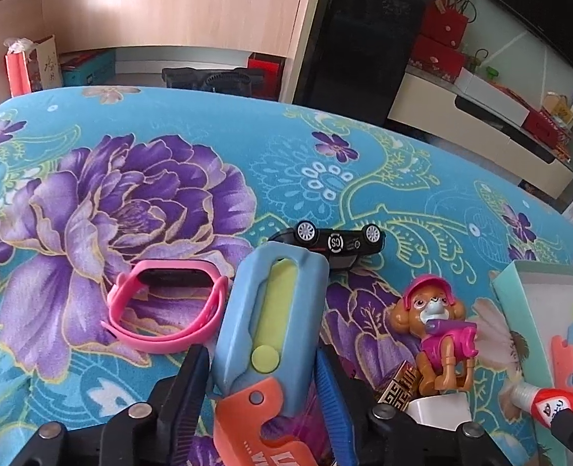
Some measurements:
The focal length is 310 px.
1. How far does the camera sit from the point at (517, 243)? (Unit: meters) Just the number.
0.28
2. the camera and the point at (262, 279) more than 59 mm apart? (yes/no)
Yes.
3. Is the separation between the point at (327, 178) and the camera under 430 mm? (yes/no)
Yes.
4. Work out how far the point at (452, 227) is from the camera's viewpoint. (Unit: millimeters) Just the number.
258
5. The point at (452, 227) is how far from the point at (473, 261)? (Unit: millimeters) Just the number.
37
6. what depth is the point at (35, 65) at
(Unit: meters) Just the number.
0.76
